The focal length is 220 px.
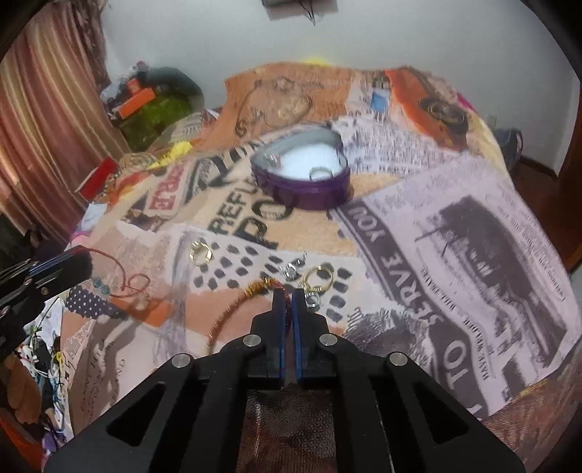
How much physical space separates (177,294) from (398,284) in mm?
156

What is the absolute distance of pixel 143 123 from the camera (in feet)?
3.88

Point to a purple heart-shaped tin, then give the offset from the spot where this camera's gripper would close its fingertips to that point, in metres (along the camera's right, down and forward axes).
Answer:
[302, 182], offset (0.015, -0.084, 0.050)

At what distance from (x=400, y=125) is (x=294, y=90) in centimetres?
29.4

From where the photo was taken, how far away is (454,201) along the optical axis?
162mm

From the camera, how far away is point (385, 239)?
15.6 centimetres

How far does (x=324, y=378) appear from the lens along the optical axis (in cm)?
6.2

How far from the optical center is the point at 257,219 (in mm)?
201

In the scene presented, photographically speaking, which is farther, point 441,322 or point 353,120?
point 353,120

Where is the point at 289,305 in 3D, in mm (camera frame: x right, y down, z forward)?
(3, 33, 112)

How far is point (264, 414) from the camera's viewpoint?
8.4cm

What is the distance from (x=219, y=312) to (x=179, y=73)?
1.71 metres

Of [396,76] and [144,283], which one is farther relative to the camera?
[396,76]

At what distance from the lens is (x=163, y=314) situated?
13.8 cm

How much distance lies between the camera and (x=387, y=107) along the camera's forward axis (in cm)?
43.4

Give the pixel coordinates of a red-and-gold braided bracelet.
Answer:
(233, 309)

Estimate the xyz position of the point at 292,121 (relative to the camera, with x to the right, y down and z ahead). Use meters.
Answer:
(0.022, -0.278, 0.474)

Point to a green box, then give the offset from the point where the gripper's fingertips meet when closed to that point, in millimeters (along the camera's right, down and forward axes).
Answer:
[153, 116], offset (-887, -879, 1048)

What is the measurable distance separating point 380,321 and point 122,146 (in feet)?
6.50

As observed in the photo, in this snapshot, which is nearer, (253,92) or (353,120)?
(353,120)
